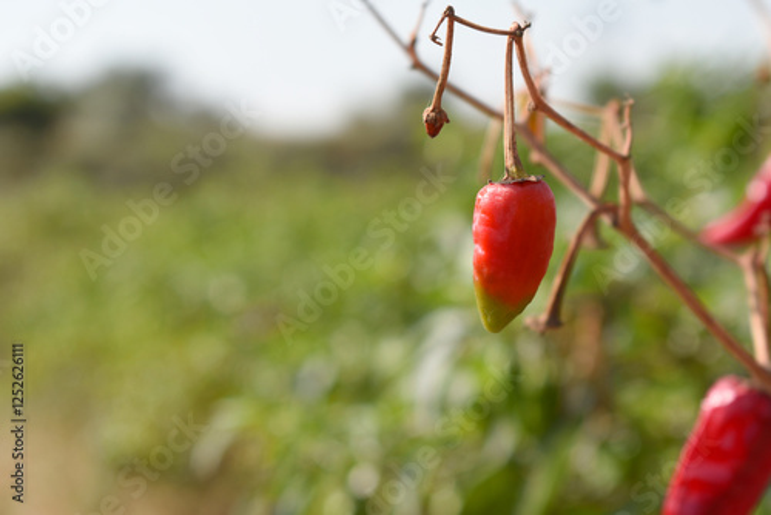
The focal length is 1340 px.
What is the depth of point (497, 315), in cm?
24.4
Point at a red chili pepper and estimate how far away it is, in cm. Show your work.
Location: (511, 247)
Opposite edges: (495, 332), (525, 179)
Apparent size = sqrt((525 - 495)**2 + (332 - 179)**2) = 156 px
Actual size ~ 2.8 cm
Depth = focal length * actual size / apparent size = 1340 * 2.8 / 156 = 24.1 cm
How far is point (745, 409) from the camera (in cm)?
35.0
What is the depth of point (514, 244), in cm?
24.1
